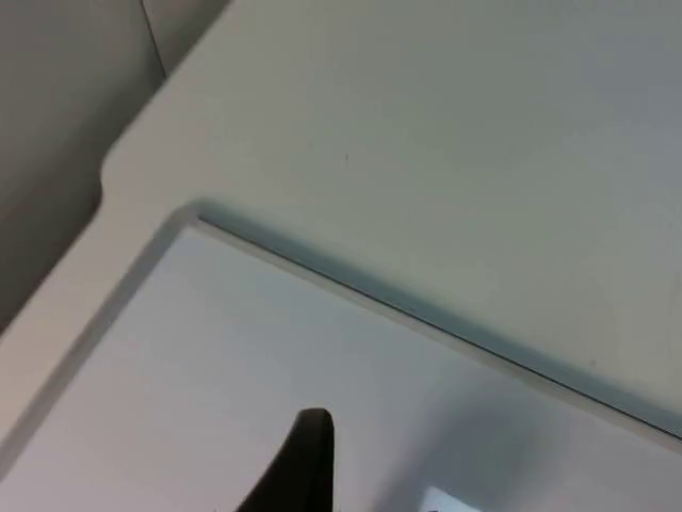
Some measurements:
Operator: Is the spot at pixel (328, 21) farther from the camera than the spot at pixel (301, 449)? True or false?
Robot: true
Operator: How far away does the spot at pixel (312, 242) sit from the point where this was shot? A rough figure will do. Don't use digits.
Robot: fifty-five centimetres
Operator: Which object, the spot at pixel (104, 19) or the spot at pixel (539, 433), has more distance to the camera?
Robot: the spot at pixel (104, 19)
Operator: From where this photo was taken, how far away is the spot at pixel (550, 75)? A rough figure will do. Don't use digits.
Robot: sixty-three centimetres
